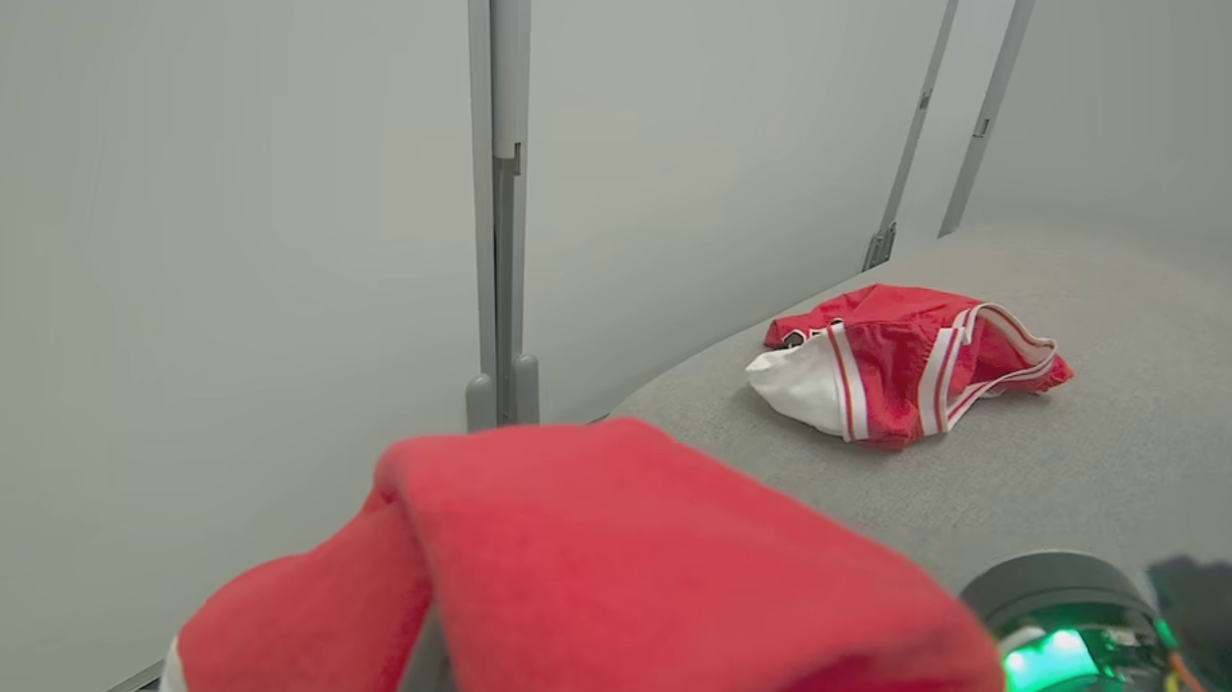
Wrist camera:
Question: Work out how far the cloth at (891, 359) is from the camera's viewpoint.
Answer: Approx. 0.466m.

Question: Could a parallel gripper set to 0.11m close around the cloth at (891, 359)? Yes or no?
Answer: No.

